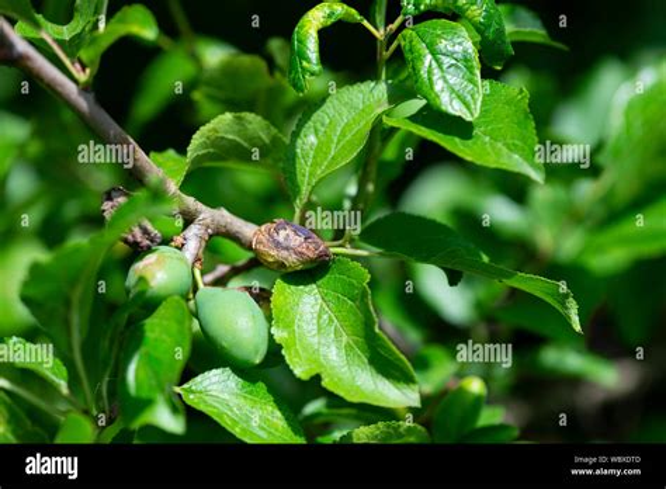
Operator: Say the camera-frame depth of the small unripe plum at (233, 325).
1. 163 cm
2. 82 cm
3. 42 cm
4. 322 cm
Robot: 3
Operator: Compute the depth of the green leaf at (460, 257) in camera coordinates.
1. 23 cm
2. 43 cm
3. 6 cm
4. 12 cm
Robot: 2
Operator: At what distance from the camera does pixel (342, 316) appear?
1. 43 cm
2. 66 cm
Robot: 1
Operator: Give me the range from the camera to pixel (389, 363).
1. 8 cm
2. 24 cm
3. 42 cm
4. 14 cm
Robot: 3
